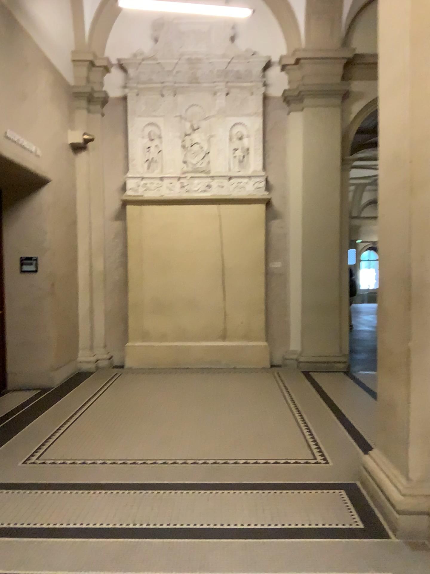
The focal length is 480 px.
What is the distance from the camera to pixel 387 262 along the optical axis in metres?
2.88

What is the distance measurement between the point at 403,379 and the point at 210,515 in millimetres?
1427

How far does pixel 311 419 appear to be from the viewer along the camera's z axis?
15.2 feet

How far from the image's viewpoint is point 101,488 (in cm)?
328

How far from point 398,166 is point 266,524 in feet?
7.33

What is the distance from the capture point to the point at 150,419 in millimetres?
4746

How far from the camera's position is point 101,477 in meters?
3.45

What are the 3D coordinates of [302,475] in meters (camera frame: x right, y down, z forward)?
(0.62, 1.36, 3.42)

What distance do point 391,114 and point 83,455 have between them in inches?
132

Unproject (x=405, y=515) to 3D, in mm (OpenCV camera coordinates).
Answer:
(1075, 1306, 2703)

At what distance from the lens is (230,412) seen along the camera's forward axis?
195 inches

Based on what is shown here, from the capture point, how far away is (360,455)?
11.7ft

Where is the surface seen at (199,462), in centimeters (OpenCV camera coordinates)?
(-13, 138, 371)

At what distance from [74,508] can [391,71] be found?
333 cm

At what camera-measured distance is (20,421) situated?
15.3 feet

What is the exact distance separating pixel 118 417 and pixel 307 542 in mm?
2626

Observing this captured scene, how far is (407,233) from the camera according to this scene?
277 centimetres

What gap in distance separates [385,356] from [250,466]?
1.39m
